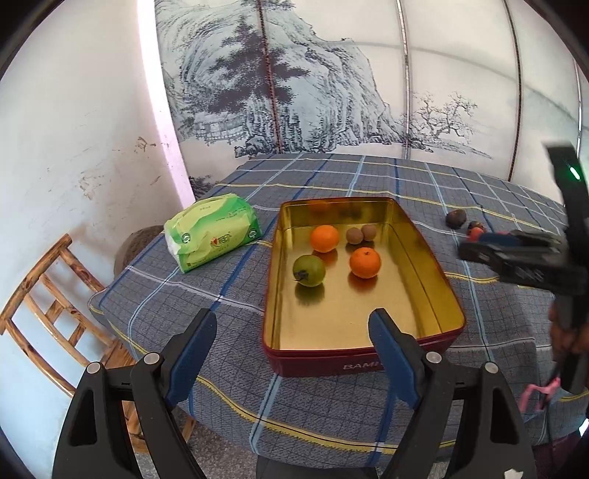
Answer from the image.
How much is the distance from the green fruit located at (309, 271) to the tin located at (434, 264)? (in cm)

Roughly 13.8 centimetres

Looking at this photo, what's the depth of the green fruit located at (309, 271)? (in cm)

Roughly 24.6 centimetres

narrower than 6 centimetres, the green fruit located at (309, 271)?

Yes

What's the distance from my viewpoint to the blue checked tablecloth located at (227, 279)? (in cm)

Roughly 28.3 centimetres

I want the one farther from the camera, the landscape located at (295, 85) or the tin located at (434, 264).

The landscape

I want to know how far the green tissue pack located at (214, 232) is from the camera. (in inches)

Roughly 11.8 inches

